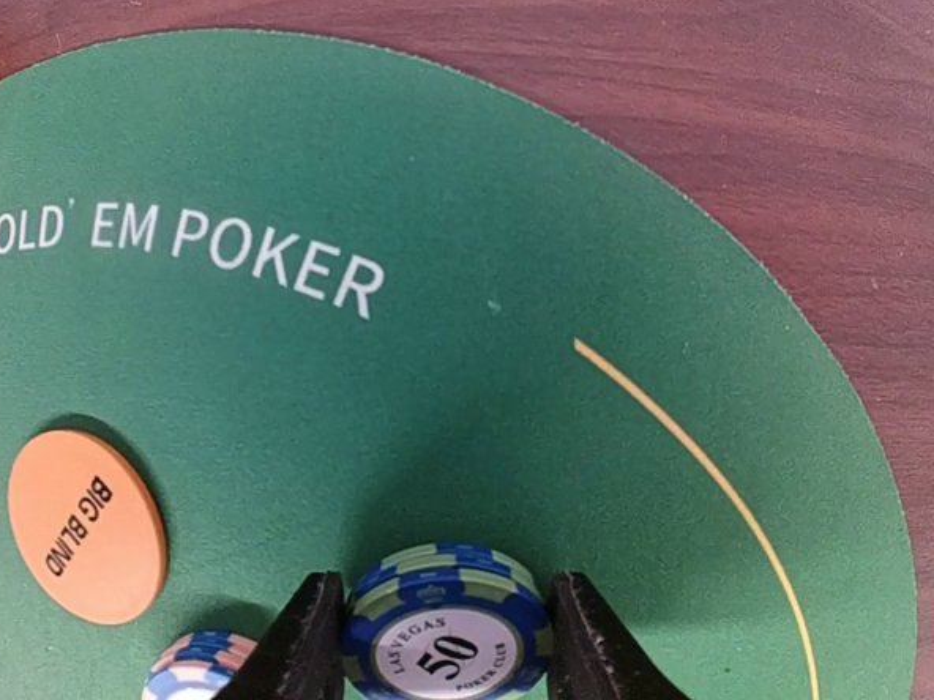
<question>Rotating the image by a full turn, which half holds the light-blue chip at <201, 666>, right or left?</question>
<answer>Left</answer>
<question>To push the orange Big Blind button at <87, 525> away from the gripper, which side of it should your hand go on, right or left, as seen from the camera?</question>
<answer>Right</answer>
<question>Taking the gripper as zero, is the orange Big Blind button at <87, 525>'s sideways error toward the camera's left or right?</question>
<answer>Left</answer>
